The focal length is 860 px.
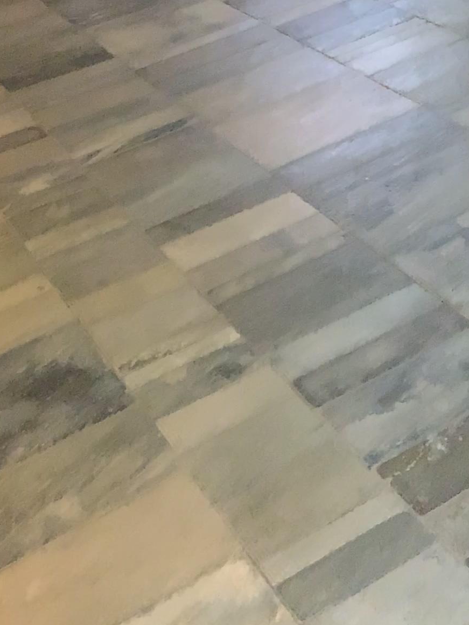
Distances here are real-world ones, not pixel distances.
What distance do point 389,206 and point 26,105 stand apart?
145 centimetres

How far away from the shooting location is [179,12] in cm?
363

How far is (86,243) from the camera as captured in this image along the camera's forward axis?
2419mm

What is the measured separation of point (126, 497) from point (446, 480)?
0.63m

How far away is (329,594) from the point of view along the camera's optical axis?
155 cm

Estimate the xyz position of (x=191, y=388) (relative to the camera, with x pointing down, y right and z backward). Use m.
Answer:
(0.17, -0.10, -1.96)

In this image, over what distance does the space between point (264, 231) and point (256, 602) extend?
1.12 metres

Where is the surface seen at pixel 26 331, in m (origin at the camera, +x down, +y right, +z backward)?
(0.05, -0.53, -2.16)

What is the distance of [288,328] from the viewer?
6.84 feet

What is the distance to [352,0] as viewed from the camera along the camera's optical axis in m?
3.54

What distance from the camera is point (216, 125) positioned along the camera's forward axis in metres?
2.86

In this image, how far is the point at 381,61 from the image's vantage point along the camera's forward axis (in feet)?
10.2

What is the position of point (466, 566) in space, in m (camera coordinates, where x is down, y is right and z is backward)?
(0.45, 0.41, -1.57)

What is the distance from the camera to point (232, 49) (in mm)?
3305

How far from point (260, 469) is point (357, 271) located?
673mm

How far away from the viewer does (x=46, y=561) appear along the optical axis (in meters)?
1.65
